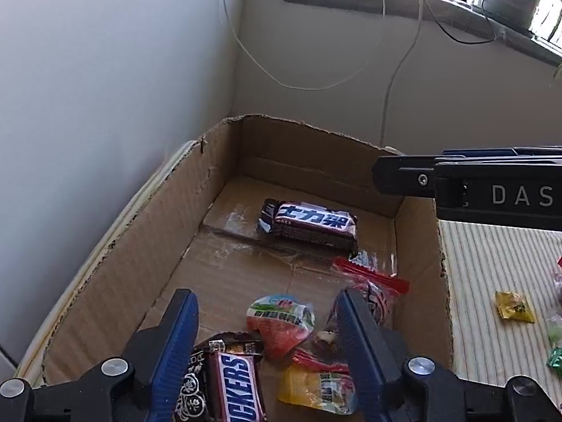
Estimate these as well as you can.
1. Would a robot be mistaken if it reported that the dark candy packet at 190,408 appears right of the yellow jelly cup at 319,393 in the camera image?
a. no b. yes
b
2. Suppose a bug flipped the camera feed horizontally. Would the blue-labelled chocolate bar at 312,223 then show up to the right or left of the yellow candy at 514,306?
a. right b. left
a
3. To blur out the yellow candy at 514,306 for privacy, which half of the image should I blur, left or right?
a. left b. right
b
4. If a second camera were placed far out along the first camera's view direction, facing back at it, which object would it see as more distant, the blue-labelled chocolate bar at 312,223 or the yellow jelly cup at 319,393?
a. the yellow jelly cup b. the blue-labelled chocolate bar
a
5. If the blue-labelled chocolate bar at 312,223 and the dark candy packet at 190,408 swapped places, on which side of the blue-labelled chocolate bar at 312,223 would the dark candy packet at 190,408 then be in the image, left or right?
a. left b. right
b
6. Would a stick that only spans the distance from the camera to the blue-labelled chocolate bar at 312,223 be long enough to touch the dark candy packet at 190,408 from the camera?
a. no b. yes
b
